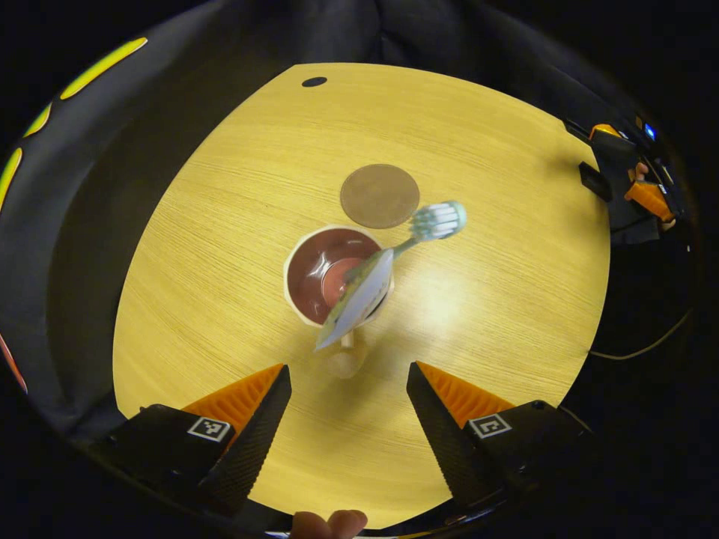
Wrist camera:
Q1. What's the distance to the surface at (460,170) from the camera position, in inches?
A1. Somewhere near 10.9 inches.

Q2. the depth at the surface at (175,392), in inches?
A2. It's 9.1 inches away.

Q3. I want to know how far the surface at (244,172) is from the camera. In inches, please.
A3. I'd estimate 11.7 inches.

